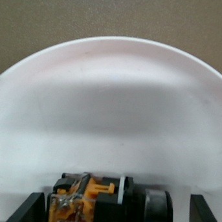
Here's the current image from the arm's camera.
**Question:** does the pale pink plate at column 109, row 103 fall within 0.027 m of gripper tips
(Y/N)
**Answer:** N.

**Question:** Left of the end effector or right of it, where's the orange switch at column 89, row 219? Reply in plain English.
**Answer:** Hmm, left.

